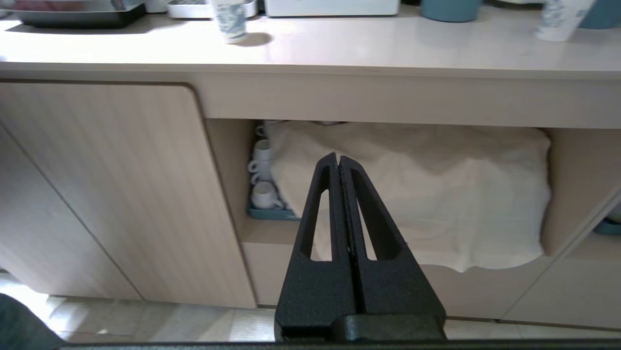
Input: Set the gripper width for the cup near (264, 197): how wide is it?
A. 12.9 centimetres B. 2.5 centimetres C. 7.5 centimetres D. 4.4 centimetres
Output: C. 7.5 centimetres
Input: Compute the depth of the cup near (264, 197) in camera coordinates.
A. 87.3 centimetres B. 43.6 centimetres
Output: A. 87.3 centimetres
